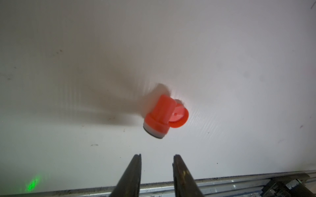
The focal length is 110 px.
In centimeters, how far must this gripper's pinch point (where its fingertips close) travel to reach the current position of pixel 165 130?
2.5

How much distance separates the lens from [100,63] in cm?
8.8

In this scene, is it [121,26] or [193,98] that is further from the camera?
[193,98]

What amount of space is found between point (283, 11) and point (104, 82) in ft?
0.59

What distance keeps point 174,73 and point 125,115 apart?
2.53 inches

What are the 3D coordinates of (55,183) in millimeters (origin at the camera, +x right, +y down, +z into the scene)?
(-120, 94, 129)

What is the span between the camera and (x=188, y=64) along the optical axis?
105 mm

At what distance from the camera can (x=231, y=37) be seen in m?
0.10

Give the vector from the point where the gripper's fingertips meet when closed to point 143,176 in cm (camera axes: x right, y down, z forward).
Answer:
(-2.1, 6.0, 7.0)

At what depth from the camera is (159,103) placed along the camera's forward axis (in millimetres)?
108

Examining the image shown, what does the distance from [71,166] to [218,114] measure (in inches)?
7.30

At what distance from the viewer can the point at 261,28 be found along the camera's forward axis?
10.7cm

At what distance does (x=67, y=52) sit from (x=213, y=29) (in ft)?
0.39

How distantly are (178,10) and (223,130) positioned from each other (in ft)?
0.51

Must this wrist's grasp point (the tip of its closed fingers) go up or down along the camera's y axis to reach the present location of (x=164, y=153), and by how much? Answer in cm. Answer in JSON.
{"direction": "down", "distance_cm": 2.1}

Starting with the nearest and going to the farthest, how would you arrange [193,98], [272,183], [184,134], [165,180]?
[193,98]
[184,134]
[165,180]
[272,183]

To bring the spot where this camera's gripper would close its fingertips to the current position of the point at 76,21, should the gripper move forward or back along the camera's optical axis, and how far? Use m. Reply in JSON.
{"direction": "back", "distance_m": 0.021}

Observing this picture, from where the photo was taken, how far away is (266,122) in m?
0.18

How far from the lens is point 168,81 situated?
0.355ft

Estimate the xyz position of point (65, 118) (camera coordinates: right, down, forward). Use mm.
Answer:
(-84, 17, 100)

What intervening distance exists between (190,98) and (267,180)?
38.9 cm

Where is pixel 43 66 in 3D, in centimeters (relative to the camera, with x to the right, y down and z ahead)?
(-8.3, -2.2, 8.0)

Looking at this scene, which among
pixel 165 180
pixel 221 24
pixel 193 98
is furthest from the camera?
pixel 165 180

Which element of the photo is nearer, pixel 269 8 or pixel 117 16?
pixel 117 16

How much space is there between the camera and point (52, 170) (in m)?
0.12

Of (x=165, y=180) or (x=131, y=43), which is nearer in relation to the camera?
(x=131, y=43)

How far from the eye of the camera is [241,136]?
0.18 meters
